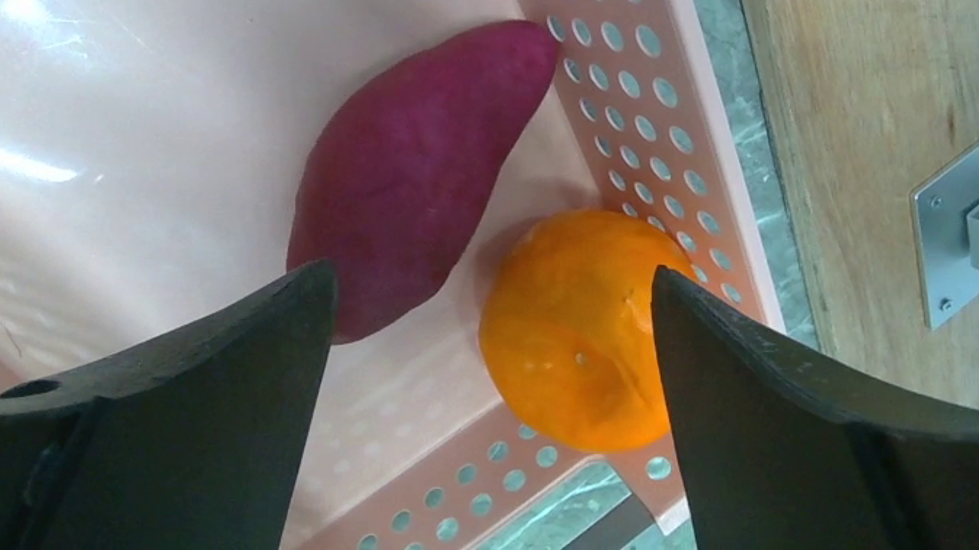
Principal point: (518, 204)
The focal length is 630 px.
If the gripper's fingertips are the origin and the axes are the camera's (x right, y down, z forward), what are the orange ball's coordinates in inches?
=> 0.8, 0.8, 1.6
